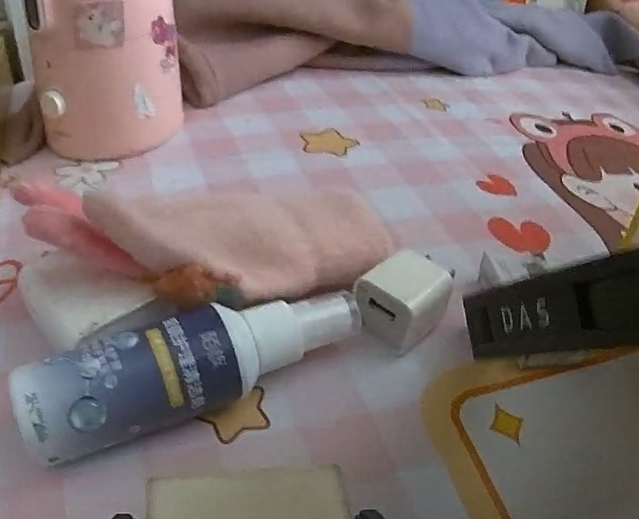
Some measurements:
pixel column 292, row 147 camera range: 0.339 m.
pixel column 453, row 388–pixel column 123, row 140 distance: 0.222 m.
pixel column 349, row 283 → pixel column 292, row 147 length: 0.137 m.
